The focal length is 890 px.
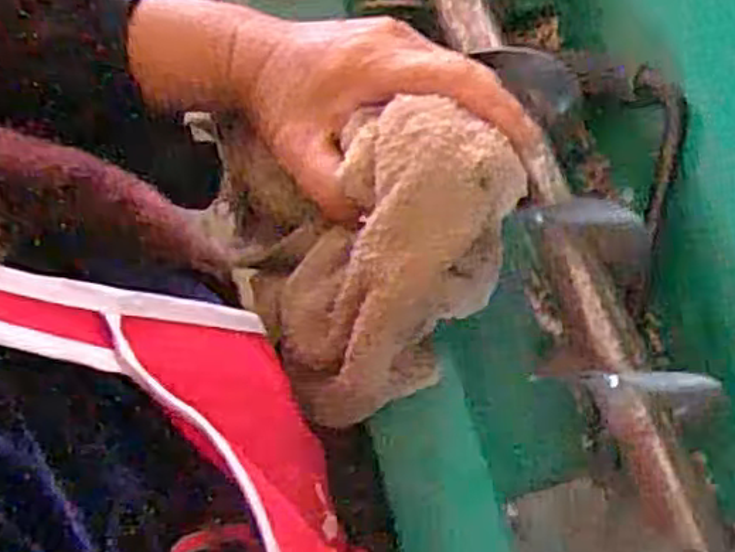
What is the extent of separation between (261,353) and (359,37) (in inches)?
5.71

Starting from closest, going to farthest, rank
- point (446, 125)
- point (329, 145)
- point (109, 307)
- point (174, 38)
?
1. point (109, 307)
2. point (446, 125)
3. point (329, 145)
4. point (174, 38)

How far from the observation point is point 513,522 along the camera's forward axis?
0.407 metres

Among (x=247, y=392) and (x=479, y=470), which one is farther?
(x=479, y=470)

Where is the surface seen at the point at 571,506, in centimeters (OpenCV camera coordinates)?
(9.3, 10.6, 40.1)

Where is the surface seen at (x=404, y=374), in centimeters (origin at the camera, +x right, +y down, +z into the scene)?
(1.7, 4.5, 40.7)

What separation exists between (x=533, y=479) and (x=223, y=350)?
165 millimetres

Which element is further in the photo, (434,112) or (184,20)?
(184,20)

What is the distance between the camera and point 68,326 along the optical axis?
0.874ft

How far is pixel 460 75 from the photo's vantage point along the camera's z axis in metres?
0.355

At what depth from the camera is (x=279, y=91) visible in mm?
399

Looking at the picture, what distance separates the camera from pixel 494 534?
40.8cm

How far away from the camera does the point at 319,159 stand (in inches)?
14.95

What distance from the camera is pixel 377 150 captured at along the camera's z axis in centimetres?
35.4

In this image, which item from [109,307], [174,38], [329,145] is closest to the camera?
[109,307]

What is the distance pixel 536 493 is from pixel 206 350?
17.6 centimetres

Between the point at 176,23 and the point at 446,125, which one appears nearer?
the point at 446,125

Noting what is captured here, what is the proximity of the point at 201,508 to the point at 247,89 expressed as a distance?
204mm

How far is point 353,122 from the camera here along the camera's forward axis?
1.232 feet

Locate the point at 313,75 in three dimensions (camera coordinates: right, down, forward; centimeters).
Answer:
(-2.3, -8.8, 39.2)

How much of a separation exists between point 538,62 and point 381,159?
4.23 inches

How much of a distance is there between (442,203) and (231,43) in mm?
149

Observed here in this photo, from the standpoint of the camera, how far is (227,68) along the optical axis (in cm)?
41.2
